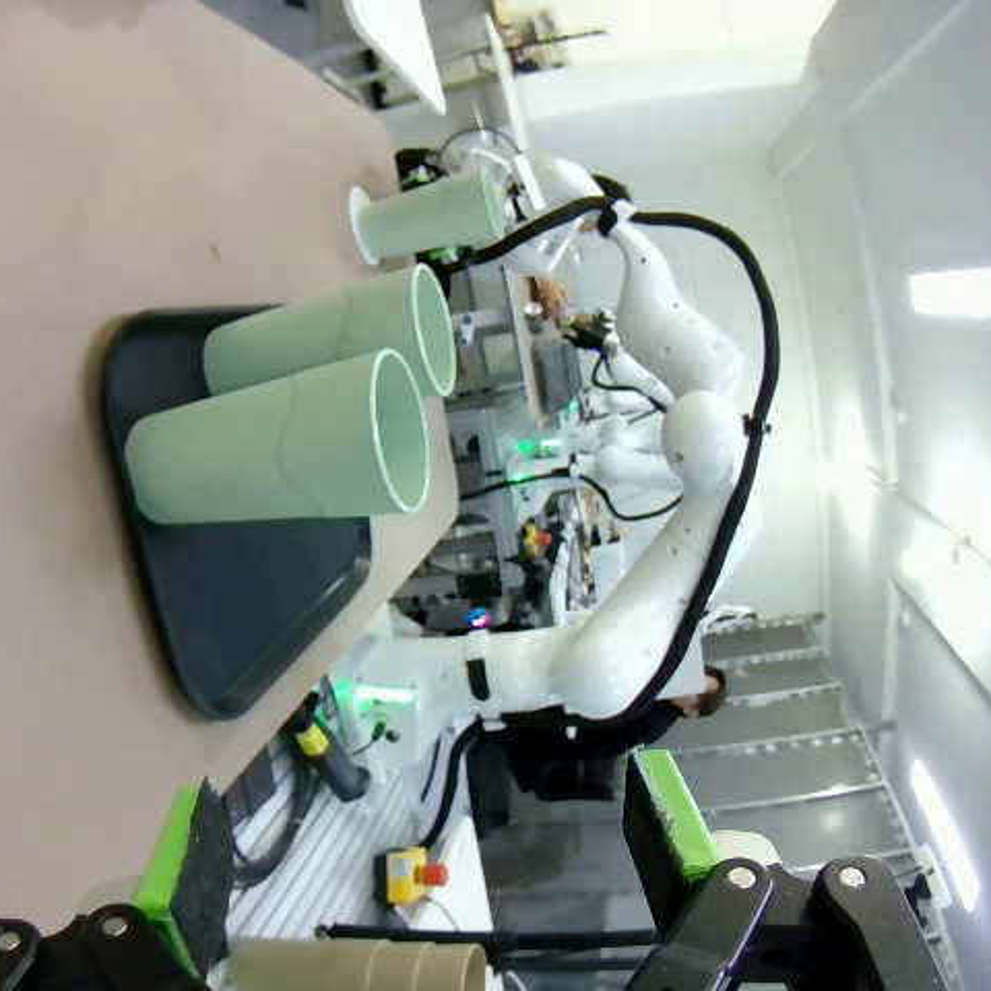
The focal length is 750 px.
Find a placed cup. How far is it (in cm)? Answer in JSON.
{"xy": [397, 310], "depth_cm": 43.6}
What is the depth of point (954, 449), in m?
2.779
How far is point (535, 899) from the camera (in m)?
3.483
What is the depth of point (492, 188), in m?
0.800
